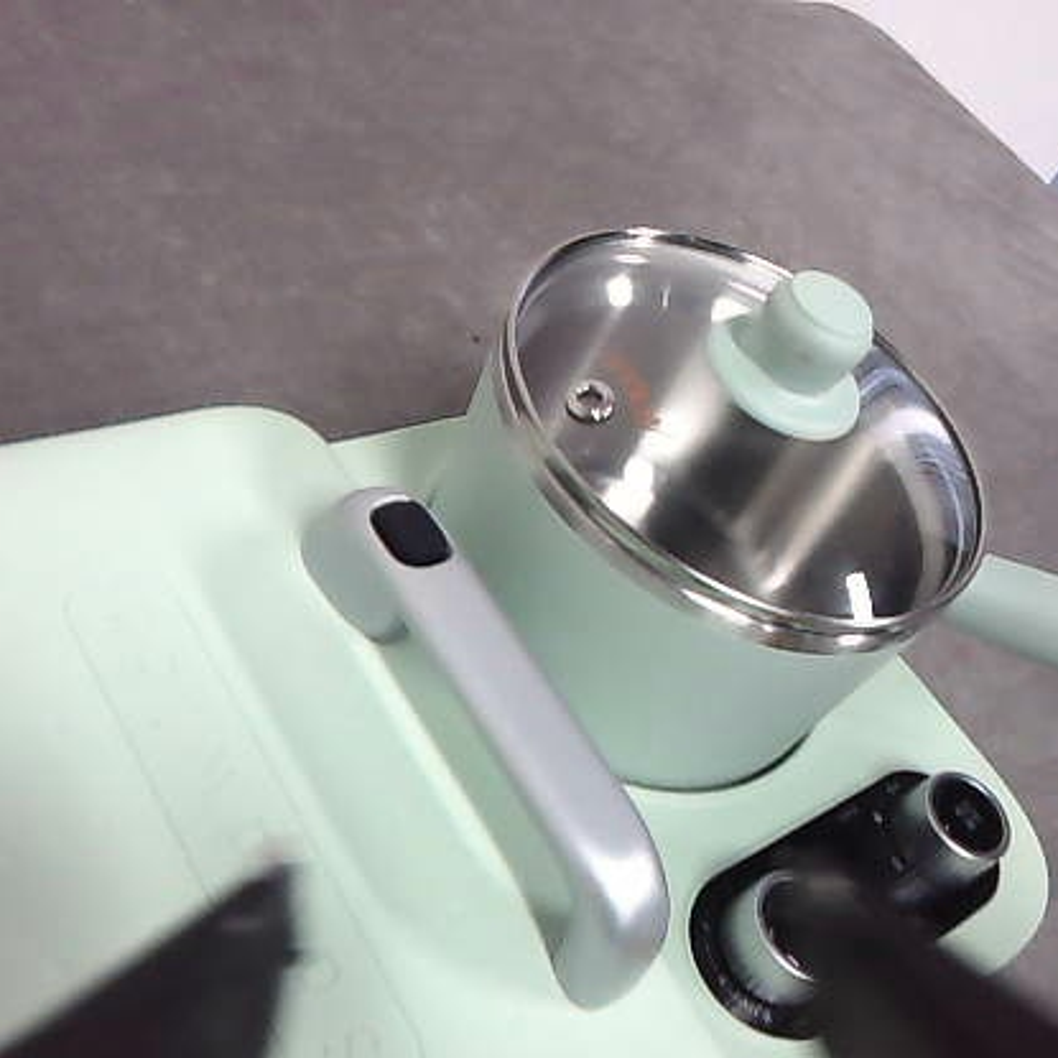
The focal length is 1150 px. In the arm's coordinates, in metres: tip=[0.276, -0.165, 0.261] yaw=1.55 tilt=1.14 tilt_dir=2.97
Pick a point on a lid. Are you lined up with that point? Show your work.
Lid: at (748, 421)
Where the gripper would land if lowered straight down: below the image
Gap right in the image ≈ 0.081 m
Gap up in the image ≈ 0.199 m
Image right, in the arm's axes = (cos(yaw), sin(yaw)) = (cos(1.55), sin(1.55)) = (0.021, 1.000)
Image up, in the arm's axes = (-sin(yaw), cos(yaw)) = (-1.000, 0.021)
Move = gap right × image right + gap up × image up = 0.081 × (0.021, 1.000) + 0.199 × (-1.000, 0.021) = (-0.197, 0.085) m
Goal = tip + move = (0.276, -0.165) + (-0.197, 0.085) = (0.079, -0.080) m
Distance to move = √((-0.197)² + 0.085²) = 0.215 m
Lined up (within 0.02 m)? 0.215 ≥ 0.02, so no
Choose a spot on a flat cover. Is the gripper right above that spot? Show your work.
Flat cover: at (19, 689)
Where the gripper would land if lowered straight down: below the image
Gap right in the image ≈ -0.087 m
Gap up in the image ≈ 0.112 m
Image right, in the arm's axes = (cos(yaw), sin(yaw)) = (cos(1.55), sin(1.55)) = (0.021, 1.000)
Image up, in the arm's axes = (-sin(yaw), cos(yaw)) = (-1.000, 0.021)
Move = gap right × image right + gap up × image up = -0.087 × (0.021, 1.000) + 0.112 × (-1.000, 0.021) = (-0.114, -0.085) m
Goal = tip + move = (0.276, -0.165) + (-0.114, -0.085) = (0.162, -0.250) m
Distance to move = √((-0.114)² + (-0.085)²) = 0.142 m
Lined up (within 0.02 m)? 0.142 ≥ 0.02, so no
